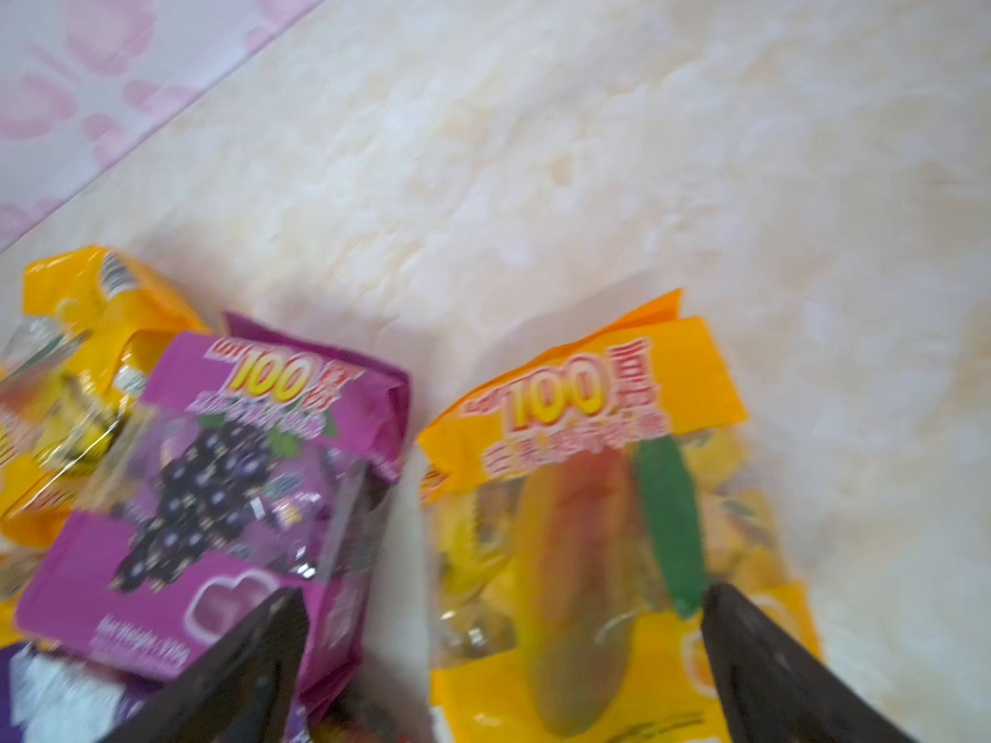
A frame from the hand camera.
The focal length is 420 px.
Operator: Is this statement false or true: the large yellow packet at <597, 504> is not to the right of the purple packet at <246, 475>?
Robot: False.
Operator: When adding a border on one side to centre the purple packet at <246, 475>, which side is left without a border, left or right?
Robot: Right.
